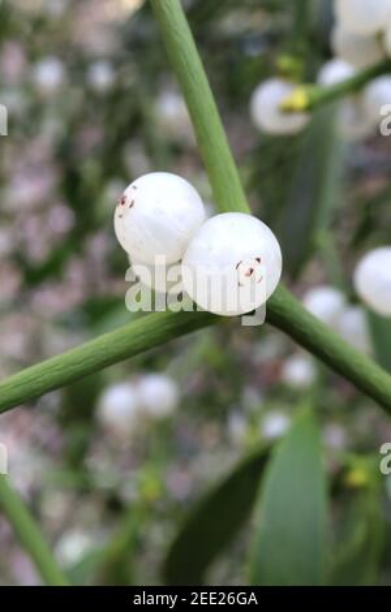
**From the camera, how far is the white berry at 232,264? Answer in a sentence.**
The distance between the lens and the white berry at 232,264 is 0.129 metres.

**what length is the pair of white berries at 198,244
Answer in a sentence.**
Based on the photo, the length of the pair of white berries at 198,244 is estimated at 0.015 metres.

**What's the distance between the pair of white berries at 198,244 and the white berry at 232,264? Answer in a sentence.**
The segment joining the pair of white berries at 198,244 and the white berry at 232,264 has a length of 0.004 metres.

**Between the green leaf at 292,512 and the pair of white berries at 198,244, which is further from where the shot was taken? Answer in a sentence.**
Of the pair the pair of white berries at 198,244 and the green leaf at 292,512, the one farther out is the green leaf.

